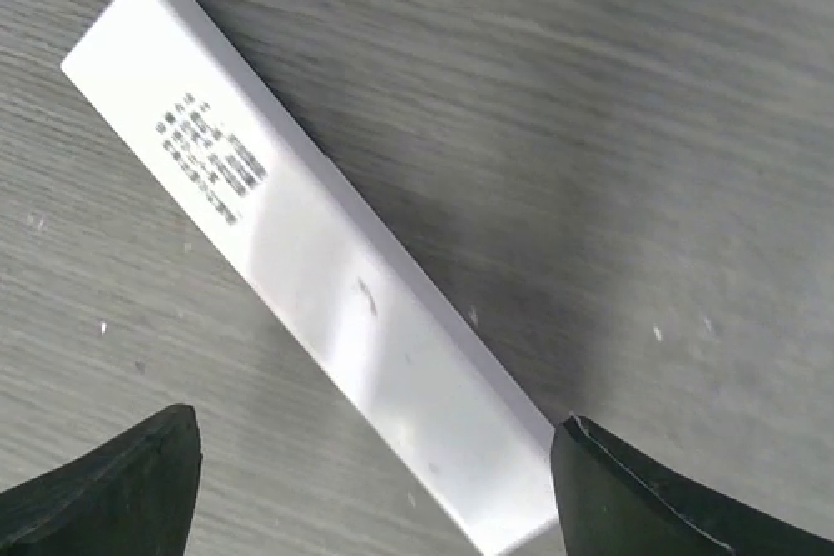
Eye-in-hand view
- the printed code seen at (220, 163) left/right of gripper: Left.
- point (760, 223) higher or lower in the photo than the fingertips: Higher.
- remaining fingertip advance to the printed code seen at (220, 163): 4.8 centimetres.
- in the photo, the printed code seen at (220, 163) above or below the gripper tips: Above.
